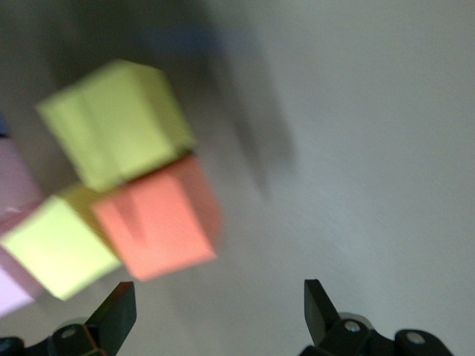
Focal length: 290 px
In the left-right direction, the red cube @ 159,223 is displaced from the claw by 3.7 centimeters to the left.
In the gripper frame, the red cube @ 159,223's up/down displacement from the approach line is 3.2 centimeters up.
